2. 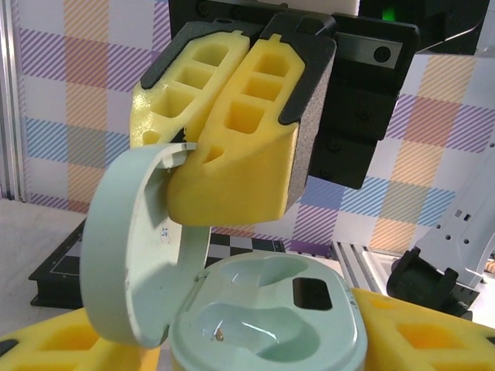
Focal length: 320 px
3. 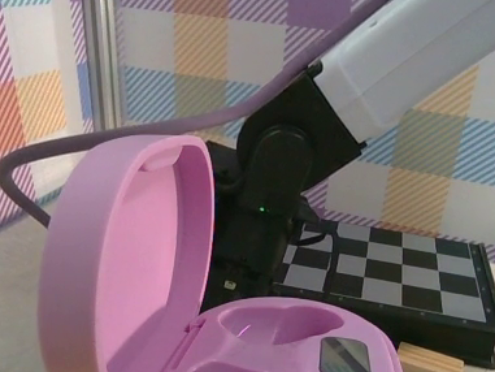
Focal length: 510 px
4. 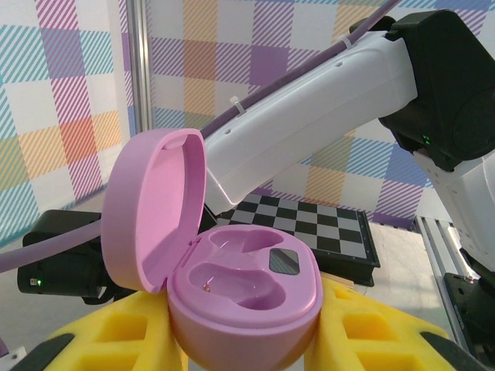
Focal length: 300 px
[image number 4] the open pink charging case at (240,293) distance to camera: 7.5 cm
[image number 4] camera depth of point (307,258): 8.9 cm
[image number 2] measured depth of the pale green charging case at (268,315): 7.9 cm
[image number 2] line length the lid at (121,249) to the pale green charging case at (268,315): 4.1 cm
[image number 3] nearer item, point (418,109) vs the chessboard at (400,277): the chessboard at (400,277)
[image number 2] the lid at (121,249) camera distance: 5.6 cm
